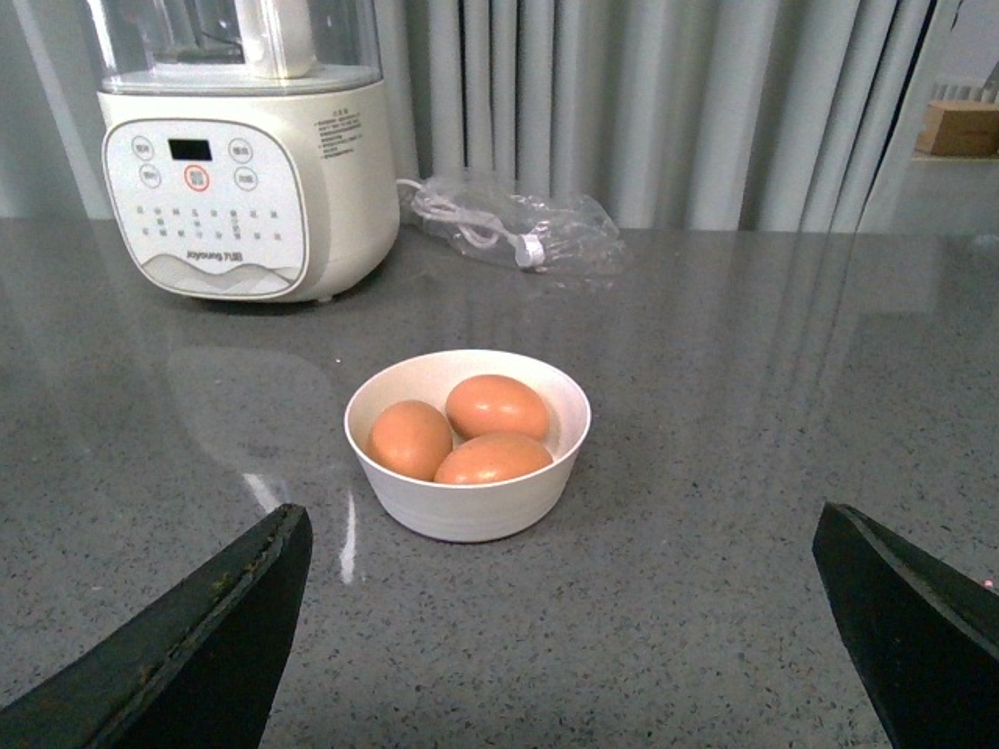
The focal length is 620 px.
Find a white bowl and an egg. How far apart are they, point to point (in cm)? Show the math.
White bowl: at (439, 511), depth ≈ 27.0 cm
Egg: at (411, 440), depth ≈ 29.5 cm
Difference across the image ≈ 3.2 cm
Depth difference = 29.5 − 27.0 = 2.5 cm
Straight-line distance = √(difference across the image² + depth difference²) = √(3.2² + 2.5²) = 4.1 cm
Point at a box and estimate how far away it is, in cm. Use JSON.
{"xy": [959, 139], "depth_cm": 69.6}
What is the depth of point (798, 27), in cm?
62.1
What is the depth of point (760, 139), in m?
0.685
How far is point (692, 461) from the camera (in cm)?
34.8
